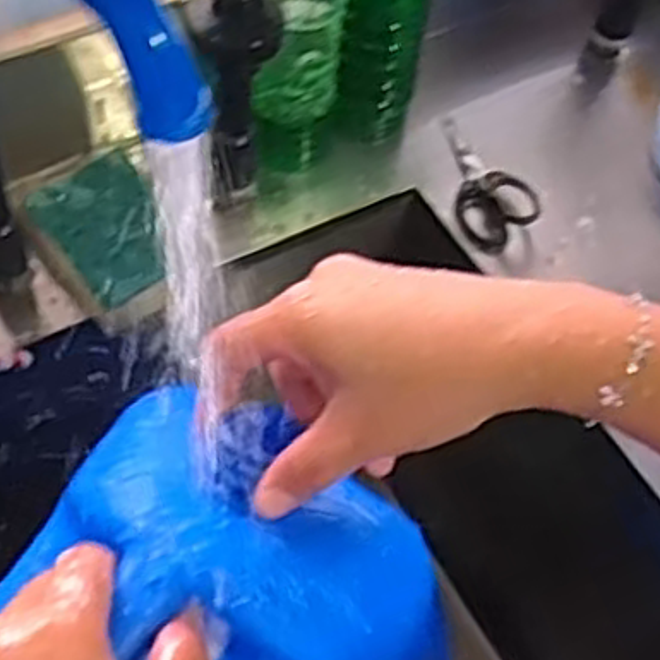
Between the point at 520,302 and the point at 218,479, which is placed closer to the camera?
the point at 520,302

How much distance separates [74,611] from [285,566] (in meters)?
0.079

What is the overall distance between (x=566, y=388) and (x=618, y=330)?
0.082 feet

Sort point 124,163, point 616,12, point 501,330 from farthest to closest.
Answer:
point 616,12, point 124,163, point 501,330

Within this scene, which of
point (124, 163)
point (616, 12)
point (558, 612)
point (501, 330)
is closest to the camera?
point (501, 330)

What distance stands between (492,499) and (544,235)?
281mm

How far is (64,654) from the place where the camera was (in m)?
0.353

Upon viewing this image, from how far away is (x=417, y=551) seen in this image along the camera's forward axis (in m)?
0.447

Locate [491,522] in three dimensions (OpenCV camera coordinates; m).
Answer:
(0.136, 0.162, 0.911)

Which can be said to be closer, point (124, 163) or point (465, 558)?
point (124, 163)

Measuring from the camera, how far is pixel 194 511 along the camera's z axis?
398mm

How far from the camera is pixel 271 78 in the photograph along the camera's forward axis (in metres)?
0.644

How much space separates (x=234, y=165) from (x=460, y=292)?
0.336 meters

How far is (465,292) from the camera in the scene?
0.372 meters

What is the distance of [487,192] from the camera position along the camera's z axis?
2.312 ft

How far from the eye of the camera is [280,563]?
1.312 feet

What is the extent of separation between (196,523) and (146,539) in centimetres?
1.9

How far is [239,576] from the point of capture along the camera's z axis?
392 millimetres

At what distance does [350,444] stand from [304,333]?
0.043 meters

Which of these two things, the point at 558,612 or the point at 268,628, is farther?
the point at 558,612

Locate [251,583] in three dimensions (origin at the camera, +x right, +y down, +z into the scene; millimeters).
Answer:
(-29, 92, 393)

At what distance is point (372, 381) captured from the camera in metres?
0.369

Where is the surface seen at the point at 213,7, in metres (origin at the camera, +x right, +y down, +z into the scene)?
(-0.061, -0.168, 0.572)
